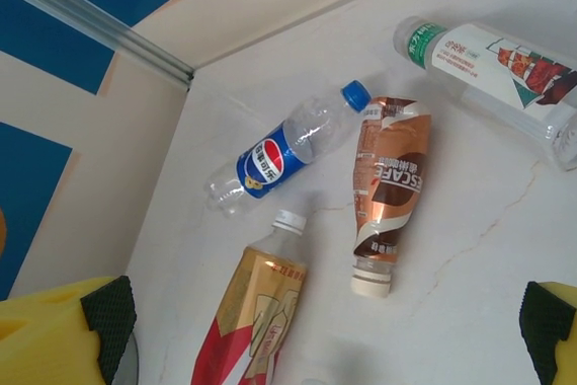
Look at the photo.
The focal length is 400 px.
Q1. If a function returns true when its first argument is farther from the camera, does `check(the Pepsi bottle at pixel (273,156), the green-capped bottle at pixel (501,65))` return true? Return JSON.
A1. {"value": "yes"}

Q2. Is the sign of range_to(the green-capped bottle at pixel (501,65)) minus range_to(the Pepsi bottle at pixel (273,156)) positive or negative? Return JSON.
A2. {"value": "negative"}

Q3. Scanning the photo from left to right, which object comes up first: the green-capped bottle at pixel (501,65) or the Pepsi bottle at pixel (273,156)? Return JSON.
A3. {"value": "the Pepsi bottle"}

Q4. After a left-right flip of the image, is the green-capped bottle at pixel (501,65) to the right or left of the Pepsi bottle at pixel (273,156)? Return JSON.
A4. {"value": "left"}

